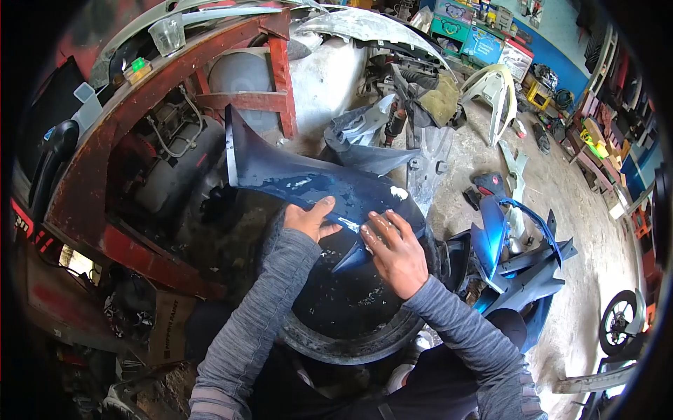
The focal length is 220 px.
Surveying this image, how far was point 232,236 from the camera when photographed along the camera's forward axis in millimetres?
759

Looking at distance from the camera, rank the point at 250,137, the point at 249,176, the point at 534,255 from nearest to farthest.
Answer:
the point at 249,176 → the point at 250,137 → the point at 534,255

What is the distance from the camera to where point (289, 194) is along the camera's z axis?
335mm

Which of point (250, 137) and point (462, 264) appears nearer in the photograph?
point (250, 137)

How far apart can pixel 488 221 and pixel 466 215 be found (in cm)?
21.3

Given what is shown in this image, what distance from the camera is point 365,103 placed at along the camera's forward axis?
3.987ft

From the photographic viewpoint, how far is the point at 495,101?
2.898ft

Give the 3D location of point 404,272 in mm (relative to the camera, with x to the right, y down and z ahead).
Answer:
(95, 83, 305)

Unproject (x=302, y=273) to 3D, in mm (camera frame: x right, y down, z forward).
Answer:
(-56, 84, 312)

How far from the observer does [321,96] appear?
2.564 feet

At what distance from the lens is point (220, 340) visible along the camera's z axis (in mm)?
227

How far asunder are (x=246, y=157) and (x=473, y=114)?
1584 mm

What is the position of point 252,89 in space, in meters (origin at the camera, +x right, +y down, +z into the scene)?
(-0.394, -0.571, 0.784)

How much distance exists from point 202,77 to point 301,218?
3.307 feet

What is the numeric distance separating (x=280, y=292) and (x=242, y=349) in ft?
0.326

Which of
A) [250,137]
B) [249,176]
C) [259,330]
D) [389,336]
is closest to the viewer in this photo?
[259,330]

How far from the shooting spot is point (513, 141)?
1.135m

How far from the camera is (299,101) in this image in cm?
83.6

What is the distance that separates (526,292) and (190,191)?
1.366 meters

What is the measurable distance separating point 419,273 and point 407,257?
39 mm

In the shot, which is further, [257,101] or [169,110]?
[257,101]

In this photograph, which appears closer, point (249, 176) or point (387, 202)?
point (249, 176)

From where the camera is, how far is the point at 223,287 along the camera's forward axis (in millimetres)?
621
